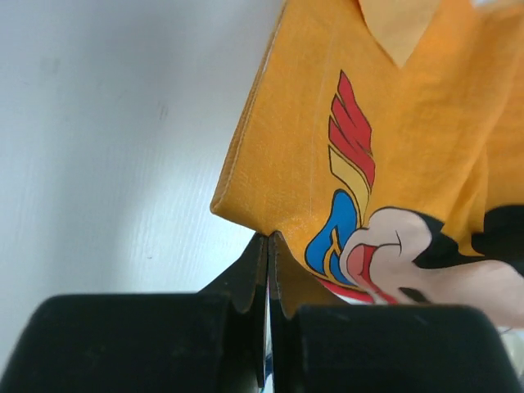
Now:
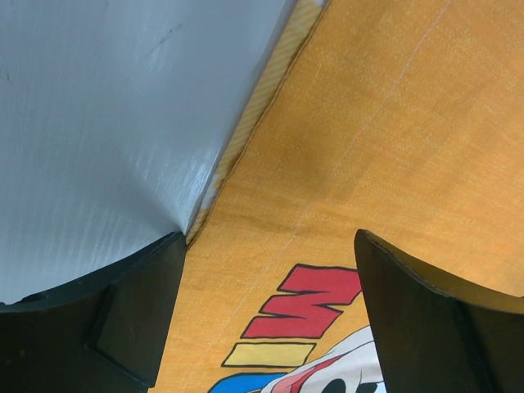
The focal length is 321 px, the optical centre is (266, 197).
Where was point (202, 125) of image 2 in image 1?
[137, 124]
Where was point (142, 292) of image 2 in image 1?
on the gripper
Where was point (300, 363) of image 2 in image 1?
hidden
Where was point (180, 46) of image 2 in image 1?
[121, 94]
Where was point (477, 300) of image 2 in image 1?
on the gripper
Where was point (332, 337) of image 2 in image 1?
hidden
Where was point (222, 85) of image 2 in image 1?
[141, 106]
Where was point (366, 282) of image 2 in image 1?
on the gripper
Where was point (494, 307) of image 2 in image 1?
on the gripper
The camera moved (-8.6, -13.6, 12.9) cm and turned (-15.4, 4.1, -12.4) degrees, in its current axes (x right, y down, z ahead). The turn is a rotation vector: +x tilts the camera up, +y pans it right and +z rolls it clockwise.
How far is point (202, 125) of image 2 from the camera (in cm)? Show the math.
Same point in image 1: (137, 124)
Lens distortion: small
Without the rotation = (137, 124) rotated by (15.4, -4.1, 12.4) degrees = (124, -13)
Parallax in y = -13 - 125 = -138 px
Pixels from centre = -13 - 197 = -210 px
Depth = (focal length * move down - pixels from centre * move ahead) / parallax = (321 * (-13.6) - (-210) * 12.9) / (-138) = (-4365.6 - (-2709)) / (-138) = -1656.6 / (-138) = 12.0 cm
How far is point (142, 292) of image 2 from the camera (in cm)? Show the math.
Same point in image 1: it moves with the camera, so can't triangulate
Estimated depth ≈ 10.1 cm
